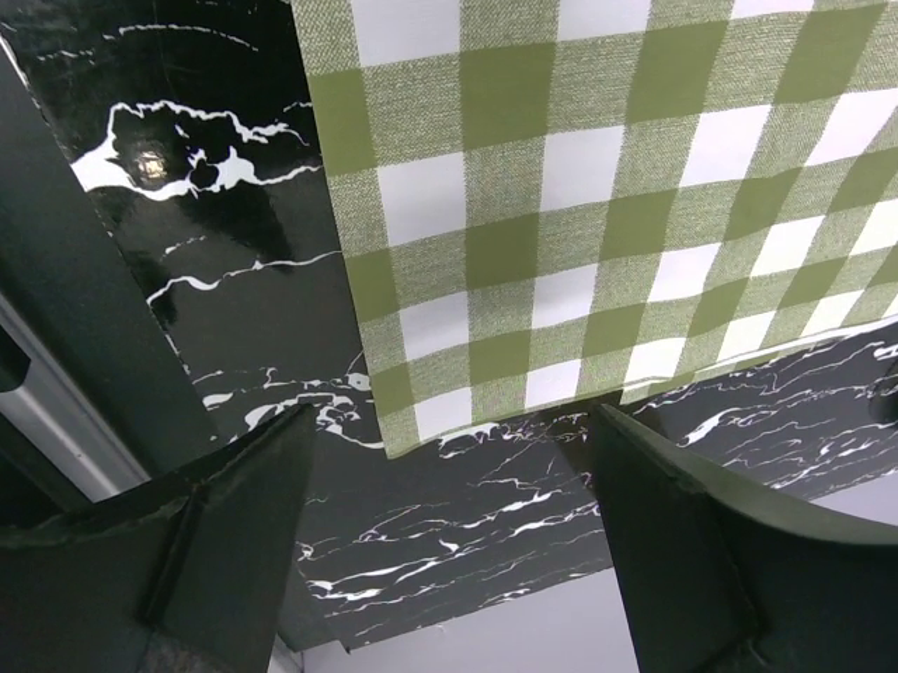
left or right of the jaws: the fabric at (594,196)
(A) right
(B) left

A

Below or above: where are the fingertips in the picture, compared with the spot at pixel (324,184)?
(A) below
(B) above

A

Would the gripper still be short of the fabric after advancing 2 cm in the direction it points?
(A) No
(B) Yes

B

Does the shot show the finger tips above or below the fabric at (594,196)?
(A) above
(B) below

B

